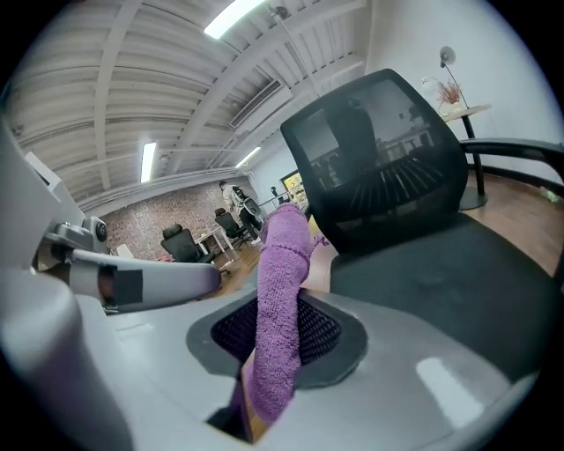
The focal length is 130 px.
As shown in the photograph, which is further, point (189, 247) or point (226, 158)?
point (226, 158)

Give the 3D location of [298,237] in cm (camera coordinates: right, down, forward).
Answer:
(1.5, 1.1, 9.9)

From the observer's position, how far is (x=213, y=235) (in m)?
3.86

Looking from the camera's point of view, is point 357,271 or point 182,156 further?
point 182,156

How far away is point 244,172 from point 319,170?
5.44m

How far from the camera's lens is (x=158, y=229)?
8.781 ft

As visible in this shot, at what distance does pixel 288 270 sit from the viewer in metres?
0.08

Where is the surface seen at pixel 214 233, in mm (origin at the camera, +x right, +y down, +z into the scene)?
(-2000, 345, 3919)

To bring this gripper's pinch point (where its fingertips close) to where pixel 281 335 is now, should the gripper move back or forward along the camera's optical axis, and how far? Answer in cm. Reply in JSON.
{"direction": "back", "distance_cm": 4.2}

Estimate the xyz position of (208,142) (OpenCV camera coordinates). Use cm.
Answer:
(-189.5, -217.8, 303.4)

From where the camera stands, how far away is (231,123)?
252.4cm

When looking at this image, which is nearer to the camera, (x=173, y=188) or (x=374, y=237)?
(x=374, y=237)

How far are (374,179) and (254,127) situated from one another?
11.980ft

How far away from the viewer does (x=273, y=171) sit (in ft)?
16.45

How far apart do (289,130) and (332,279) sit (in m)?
0.51

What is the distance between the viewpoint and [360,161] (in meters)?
0.32

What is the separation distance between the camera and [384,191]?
0.30 meters

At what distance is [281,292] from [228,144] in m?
4.18

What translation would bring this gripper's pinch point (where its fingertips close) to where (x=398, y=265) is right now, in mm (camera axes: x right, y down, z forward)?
(296, 50, 142)

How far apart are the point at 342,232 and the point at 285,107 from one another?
370.0 cm

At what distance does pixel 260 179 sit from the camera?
17.601ft

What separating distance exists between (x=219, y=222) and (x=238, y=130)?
232.6cm

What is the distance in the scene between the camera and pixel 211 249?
3765 mm

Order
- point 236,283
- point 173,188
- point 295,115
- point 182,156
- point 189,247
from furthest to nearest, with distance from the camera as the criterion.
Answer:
point 173,188
point 182,156
point 189,247
point 236,283
point 295,115

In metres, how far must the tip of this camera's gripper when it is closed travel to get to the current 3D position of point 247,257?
2.46

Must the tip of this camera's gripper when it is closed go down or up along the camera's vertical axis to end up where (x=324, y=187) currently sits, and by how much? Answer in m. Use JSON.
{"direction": "up", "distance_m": 0.155}

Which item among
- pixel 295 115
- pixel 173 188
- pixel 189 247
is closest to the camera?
pixel 295 115
